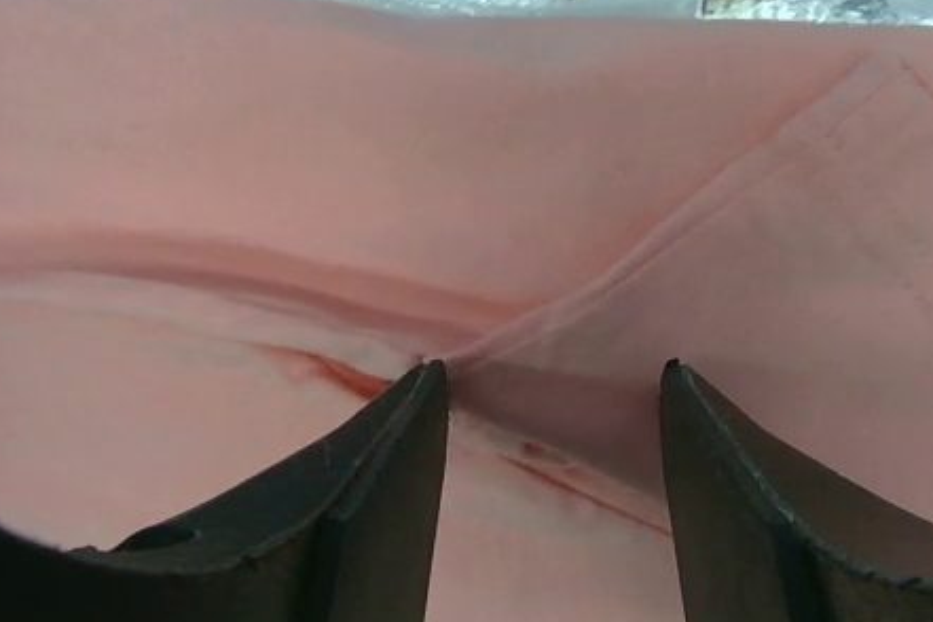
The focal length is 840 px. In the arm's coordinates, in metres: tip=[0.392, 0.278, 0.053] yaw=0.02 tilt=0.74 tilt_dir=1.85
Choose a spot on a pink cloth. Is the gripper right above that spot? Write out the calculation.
Pink cloth: pixel (163, 208)
Spot straight below the gripper: (576, 356)
Error right in the image ≈ -0.102 m
Error up in the image ≈ 0.028 m
Image right, in the arm's axes = (cos(yaw), sin(yaw)) = (cos(0.02), sin(0.02)) = (1.000, 0.020)
Image up, in the arm's axes = (-sin(yaw), cos(yaw)) = (-0.020, 1.000)
Move = error right * image right + error up * image up = -0.102 * (1.000, 0.020) + 0.028 * (-0.020, 1.000) = (-0.103, 0.026) m
New position = tip + move = (0.392, 0.278) + (-0.103, 0.026) = (0.289, 0.304) m
Length of the move = sqrt((-0.103)^2 + 0.026^2) = 0.106 m
Lined up (within 0.02 m)? 0.106 >= 0.02, so no
